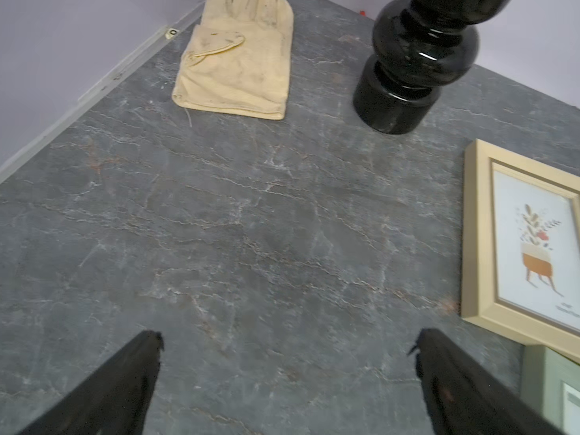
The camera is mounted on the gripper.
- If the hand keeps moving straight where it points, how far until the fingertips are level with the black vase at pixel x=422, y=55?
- Approx. 20.6 centimetres.
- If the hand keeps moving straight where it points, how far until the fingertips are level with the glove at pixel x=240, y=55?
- Approx. 32.0 centimetres.
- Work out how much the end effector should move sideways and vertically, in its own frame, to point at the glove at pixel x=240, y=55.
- Left 5.0 centimetres, up 8.4 centimetres.
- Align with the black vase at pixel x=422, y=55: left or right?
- Right.
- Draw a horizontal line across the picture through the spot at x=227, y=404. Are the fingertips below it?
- No.
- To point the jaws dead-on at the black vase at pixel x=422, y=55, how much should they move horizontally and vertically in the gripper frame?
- Right 13.0 centimetres, up 8.5 centimetres.
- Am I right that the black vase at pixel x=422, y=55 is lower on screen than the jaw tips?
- No.
